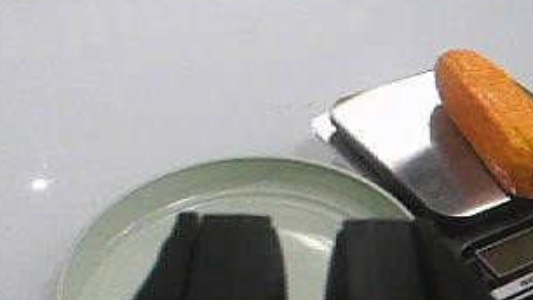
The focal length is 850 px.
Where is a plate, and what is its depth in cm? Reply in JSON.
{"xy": [305, 197], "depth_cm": 52.5}
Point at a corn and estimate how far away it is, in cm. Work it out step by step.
Pixel: (523, 145)
Edges: (471, 144), (532, 98)
Span in the image = √((532 - 471)² + (144 - 98)²) = 76 px
True span ≈ 4.5 cm
Distance from the camera = focal length × true span / span in the image = 850 × 4.5 / 76 = 50.3 cm
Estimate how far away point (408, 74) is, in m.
0.681
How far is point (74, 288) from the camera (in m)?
0.444
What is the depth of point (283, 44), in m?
0.724
